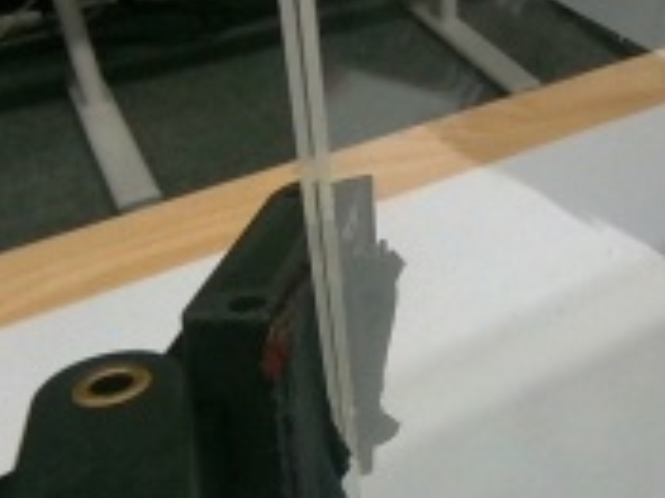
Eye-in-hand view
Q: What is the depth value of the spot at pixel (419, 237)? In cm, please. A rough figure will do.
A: 9 centimeters.
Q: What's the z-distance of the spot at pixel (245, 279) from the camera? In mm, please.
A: 82 millimeters.
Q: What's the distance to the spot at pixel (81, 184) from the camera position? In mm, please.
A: 1521 millimeters.
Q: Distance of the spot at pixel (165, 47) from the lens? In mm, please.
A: 1914 millimeters.
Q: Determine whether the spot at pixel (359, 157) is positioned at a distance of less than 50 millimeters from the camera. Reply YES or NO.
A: NO.
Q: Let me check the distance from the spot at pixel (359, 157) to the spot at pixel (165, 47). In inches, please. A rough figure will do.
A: 76 inches.
